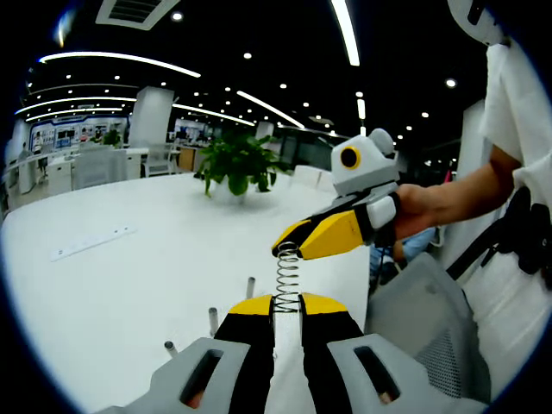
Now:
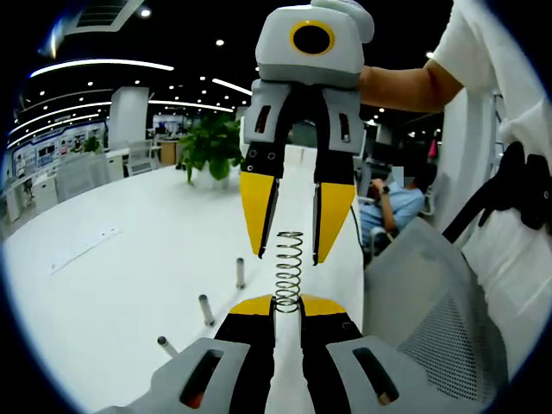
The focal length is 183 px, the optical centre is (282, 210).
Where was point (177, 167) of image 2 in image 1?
[195, 176]
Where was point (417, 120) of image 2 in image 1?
[434, 148]
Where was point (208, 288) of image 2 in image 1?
[217, 300]
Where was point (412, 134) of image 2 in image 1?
[428, 162]
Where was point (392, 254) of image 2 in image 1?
[397, 285]
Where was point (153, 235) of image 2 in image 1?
[167, 241]
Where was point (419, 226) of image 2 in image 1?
[426, 260]
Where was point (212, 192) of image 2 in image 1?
[229, 206]
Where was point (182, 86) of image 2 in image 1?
[207, 94]
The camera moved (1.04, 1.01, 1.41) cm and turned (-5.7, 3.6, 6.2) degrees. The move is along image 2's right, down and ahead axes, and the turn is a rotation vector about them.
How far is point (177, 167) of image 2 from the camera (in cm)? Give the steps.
In image 1: (195, 176)
Lens distortion: too large to triangulate
Depth by eye ~ 98.4 cm
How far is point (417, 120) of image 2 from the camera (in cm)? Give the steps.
In image 1: (434, 148)
Lens distortion: too large to triangulate
Depth by eye ~ 352.8 cm
